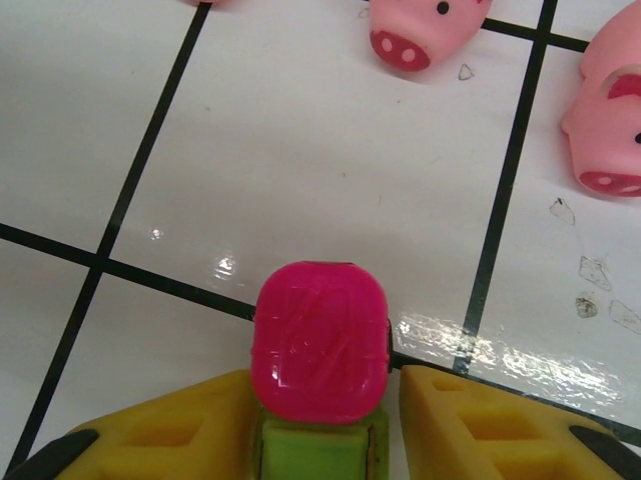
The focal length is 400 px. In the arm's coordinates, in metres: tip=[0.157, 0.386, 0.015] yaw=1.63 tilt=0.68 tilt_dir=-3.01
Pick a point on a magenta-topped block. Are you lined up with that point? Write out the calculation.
Magenta-topped block: pixel (321, 341)
Where the gripper would land, going straight down: (329, 389)
Gap right in the image ≈ 0.001 m
Gap up in the image ≈ 0.012 m
Image right, in the arm's axes = (cos(yaw), sin(yaw)) = (cos(1.63), sin(1.63)) = (-0.059, 0.998)
Image up, in the arm's axes = (-sin(yaw), cos(yaw)) = (-0.998, -0.059)
Move = gap right · image right + gap up · image up = 0.001 · (-0.059, 0.998) + 0.012 · (-0.998, -0.059) = (-0.012, 0.000) m
Target = tip + move = (0.157, 0.386) + (-0.012, 0.000) = (0.145, 0.386) m
Distance to move = √((-0.012)² + 0.000²) = 0.012 m
Lined up (within 0.02 m)? 0.012 < 0.02, so yes
